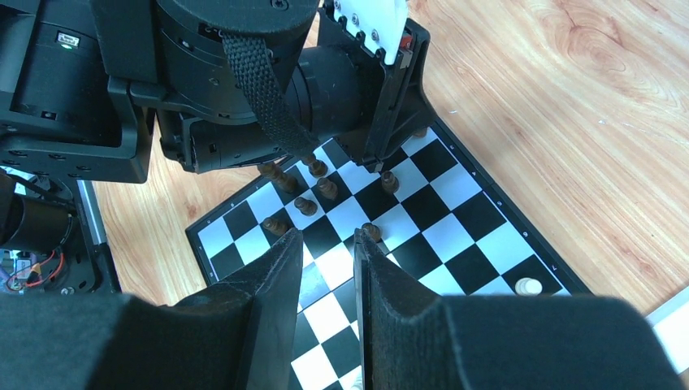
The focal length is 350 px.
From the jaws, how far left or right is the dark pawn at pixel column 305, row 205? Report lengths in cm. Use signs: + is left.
2.7

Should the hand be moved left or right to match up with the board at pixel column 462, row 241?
right

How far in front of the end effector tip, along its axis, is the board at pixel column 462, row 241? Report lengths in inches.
3.0

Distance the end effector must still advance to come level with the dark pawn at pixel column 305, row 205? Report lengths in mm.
116

